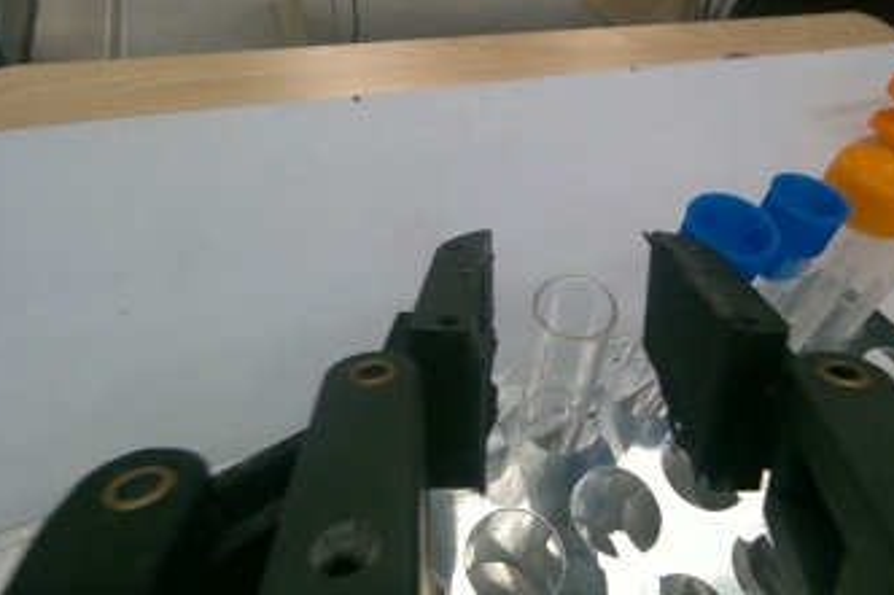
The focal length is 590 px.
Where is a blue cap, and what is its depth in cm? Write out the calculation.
Location: (806, 208)
Opposite edges: (803, 177), (810, 257)
Apparent size = sqrt((810 - 803)^2 + (257 - 177)^2) = 80 px
Physical size ≈ 1.7 cm
Depth = focal length * physical size / apparent size = 590 * 1.7 / 80 = 12.5 cm
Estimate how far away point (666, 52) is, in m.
0.50
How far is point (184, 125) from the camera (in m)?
0.30
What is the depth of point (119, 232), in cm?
24.0
